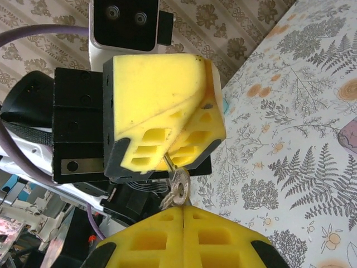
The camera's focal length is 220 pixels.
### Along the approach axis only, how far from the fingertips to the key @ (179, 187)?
roughly 0.6cm

